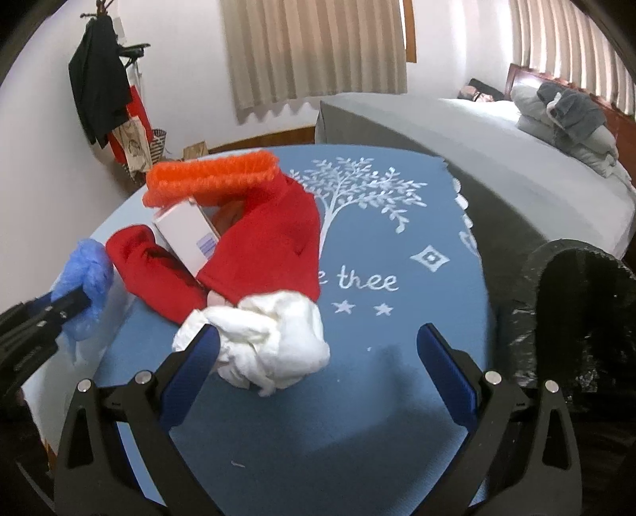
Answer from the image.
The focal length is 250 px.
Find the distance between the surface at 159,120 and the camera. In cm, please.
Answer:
About 148.0 cm.
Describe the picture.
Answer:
Gripper jaws reach over a table with a pile of red, orange and white cloth items and a small box, in a room with a bed, curtains and a black-lined bin.
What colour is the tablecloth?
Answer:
Blue
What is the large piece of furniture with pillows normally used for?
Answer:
Sleeping
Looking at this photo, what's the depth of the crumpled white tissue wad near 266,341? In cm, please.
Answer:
About 10.5 cm.
